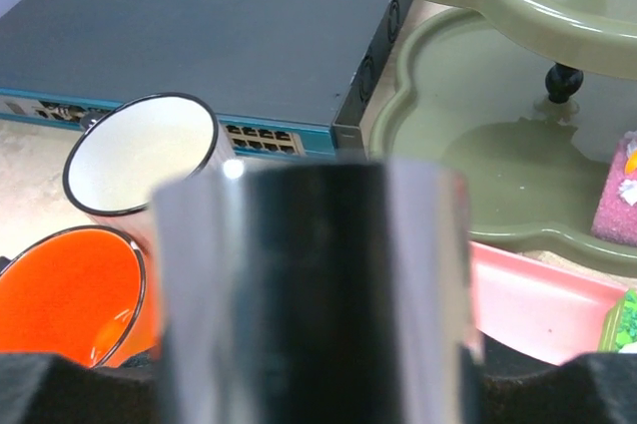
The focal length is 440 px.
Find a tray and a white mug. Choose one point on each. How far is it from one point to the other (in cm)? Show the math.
Tray: at (470, 117), depth ≈ 32.4 cm
White mug: at (156, 141), depth ≈ 25.1 cm
Difference in the image plane ≈ 20.8 cm
Depth difference = 32.4 - 25.1 = 7.3 cm
Total distance = √(difference in the image plane² + depth difference²) = √(20.8² + 7.3²) = 22.0 cm
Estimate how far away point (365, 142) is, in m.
0.335
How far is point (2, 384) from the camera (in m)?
0.036
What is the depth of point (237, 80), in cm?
33.7
